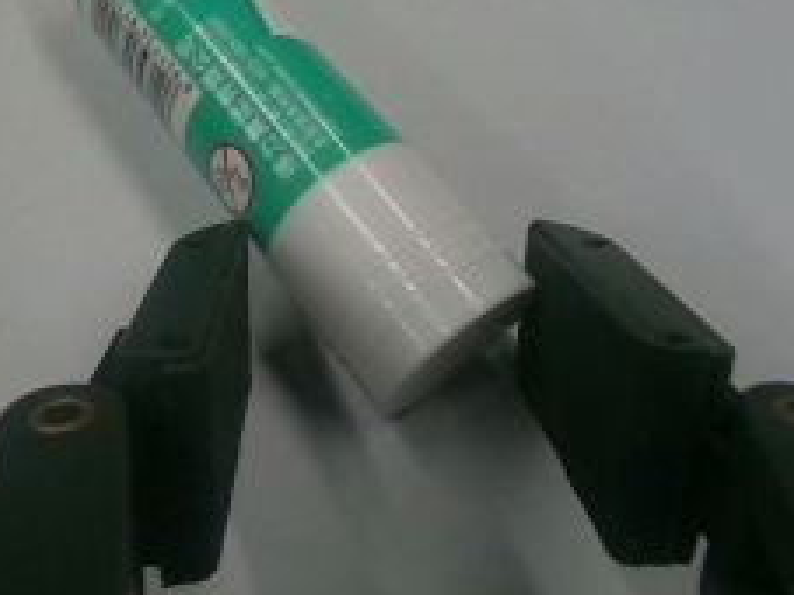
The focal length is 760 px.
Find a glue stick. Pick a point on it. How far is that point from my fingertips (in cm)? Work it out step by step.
Where the fingertips would meet: pixel (364, 278), depth: about 11.2 cm
Glue stick: pixel (271, 173), depth: about 8.7 cm
Ahead = object depth - fingertip depth = 8.7 - 11.2 = -2.5 cm
Right of the fingertips: about -1.3 cm
Down from the fingertips: about -1.3 cm
Distance = sqrt(ahead^2 + right^2 + down^2) = sqrt((-2.5)^2 + (-1.3)^2 + (-1.3)^2) = 3.1 cm
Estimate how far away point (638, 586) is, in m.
0.096
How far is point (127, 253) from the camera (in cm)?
11.7
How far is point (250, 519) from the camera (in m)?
0.099
